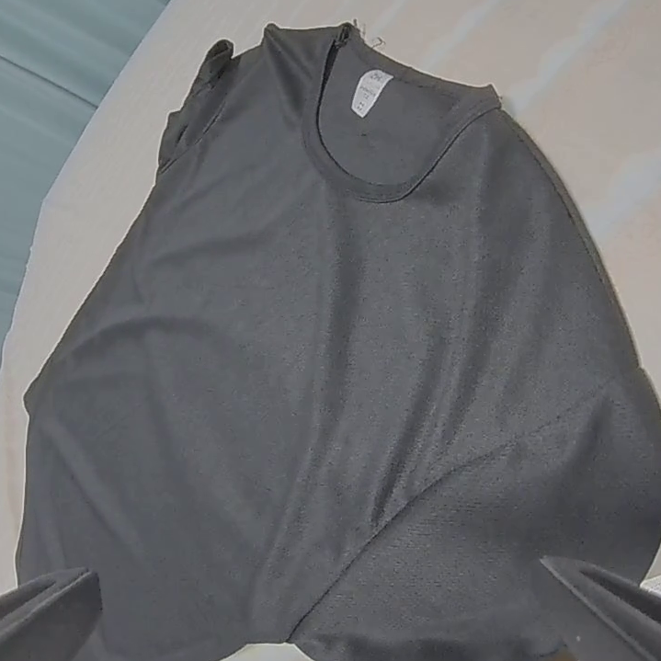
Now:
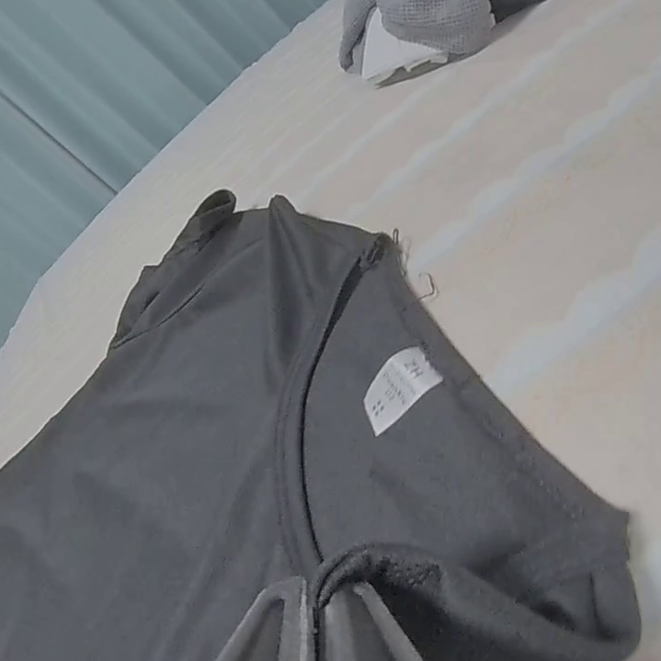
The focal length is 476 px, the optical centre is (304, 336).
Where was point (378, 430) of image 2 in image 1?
[363, 114]
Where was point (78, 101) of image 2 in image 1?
[44, 28]
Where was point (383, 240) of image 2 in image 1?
[347, 26]
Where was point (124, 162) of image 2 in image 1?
[97, 75]
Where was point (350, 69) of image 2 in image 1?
out of view
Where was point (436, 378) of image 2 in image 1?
[389, 77]
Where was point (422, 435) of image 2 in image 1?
[385, 105]
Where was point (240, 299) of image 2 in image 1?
[256, 99]
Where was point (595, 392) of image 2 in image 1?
[469, 54]
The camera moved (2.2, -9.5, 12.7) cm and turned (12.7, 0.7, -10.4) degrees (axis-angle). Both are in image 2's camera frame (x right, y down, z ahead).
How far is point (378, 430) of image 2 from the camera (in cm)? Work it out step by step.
In image 1: (363, 114)
Lens distortion: too large to triangulate
Estimated depth ≈ 16.6 cm
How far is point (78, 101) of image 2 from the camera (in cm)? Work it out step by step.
In image 1: (44, 28)
Lens distortion: too large to triangulate
Estimated depth ≈ 133.3 cm
